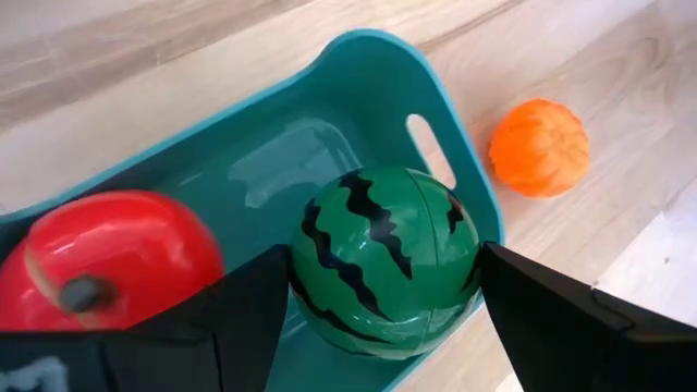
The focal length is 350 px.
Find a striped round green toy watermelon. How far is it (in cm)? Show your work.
Pixel: (386, 241)
Endpoints: (384, 168), (384, 357)
Size in pixels = 357 - 168 = 189 px
True size ≈ 5.1 cm
Depth = focal length × true size / size in pixels = 350 × 5.1 / 189 = 9.4 cm
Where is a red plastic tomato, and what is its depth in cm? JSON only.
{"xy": [117, 256], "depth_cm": 8.6}
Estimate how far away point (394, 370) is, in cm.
11.6
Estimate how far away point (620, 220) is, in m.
0.25
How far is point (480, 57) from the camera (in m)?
0.20
